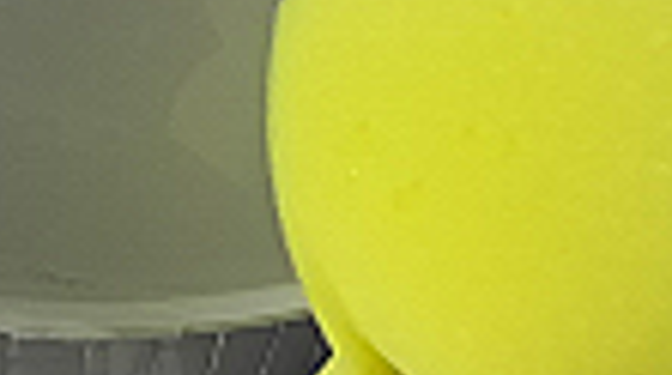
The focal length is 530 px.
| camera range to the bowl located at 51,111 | 243 millimeters |
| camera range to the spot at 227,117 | 266 millimeters |
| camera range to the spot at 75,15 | 229 millimeters |
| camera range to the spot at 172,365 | 701 millimeters |
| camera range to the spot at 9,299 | 265 millimeters |
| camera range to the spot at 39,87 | 237 millimeters |
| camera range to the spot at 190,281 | 295 millimeters |
